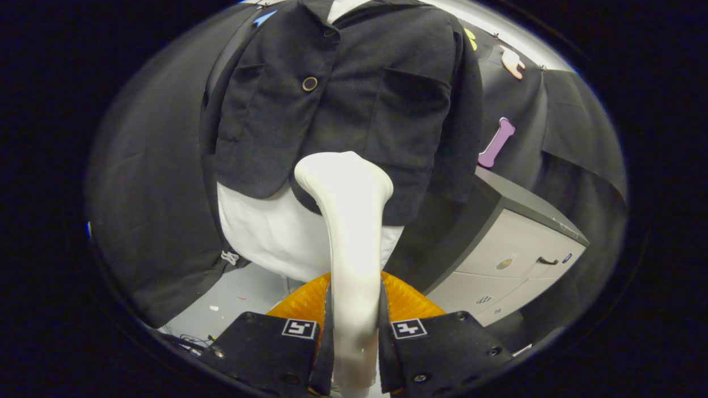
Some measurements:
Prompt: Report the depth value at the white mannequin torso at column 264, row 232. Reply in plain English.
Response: 28.3 cm, roughly.

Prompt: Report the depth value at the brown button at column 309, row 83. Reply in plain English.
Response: Approximately 19.9 cm.

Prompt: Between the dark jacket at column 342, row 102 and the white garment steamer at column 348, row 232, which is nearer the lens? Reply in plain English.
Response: The white garment steamer is closest.

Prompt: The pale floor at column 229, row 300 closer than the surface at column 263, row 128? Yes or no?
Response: No

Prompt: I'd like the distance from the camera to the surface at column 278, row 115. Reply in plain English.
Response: I'd say 21.8 cm.

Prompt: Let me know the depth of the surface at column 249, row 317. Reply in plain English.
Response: The surface at column 249, row 317 sits about 5.9 cm away.

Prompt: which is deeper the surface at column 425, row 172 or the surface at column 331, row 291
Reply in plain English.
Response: That's the surface at column 425, row 172.

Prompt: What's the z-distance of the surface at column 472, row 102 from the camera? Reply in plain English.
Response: Roughly 20.2 cm from the viewpoint.

